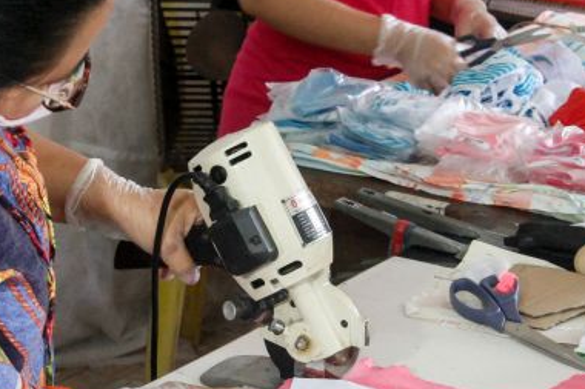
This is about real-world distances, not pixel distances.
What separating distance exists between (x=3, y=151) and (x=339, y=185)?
2.80 ft

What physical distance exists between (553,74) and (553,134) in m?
0.37

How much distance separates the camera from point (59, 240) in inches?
135

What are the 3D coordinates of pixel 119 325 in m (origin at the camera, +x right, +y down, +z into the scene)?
(-0.47, 0.36, 3.65)

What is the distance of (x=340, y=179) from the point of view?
7.35 feet

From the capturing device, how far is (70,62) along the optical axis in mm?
1267

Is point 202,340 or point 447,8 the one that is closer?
point 447,8

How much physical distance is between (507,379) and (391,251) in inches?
17.9

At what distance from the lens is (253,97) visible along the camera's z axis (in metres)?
2.72

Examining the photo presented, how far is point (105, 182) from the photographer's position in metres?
1.81

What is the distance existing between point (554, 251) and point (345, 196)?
0.39 meters

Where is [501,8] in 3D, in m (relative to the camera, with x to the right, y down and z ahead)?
(0.54, -0.49, 3.56)

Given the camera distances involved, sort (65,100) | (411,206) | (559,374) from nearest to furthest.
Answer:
1. (65,100)
2. (559,374)
3. (411,206)

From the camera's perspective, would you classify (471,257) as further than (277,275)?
Yes

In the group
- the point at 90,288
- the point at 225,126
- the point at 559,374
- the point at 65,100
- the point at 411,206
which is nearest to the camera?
the point at 65,100

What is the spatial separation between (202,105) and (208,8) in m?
0.27

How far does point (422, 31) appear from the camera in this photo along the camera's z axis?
255 cm

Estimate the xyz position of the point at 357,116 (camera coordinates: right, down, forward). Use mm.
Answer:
(112, -135, 2335)

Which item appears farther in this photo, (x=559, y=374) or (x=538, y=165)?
(x=538, y=165)

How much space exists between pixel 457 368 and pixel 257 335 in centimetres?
25

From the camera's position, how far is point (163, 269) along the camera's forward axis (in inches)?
69.5

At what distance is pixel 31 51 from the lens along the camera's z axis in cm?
120

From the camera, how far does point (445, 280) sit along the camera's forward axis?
6.14 ft
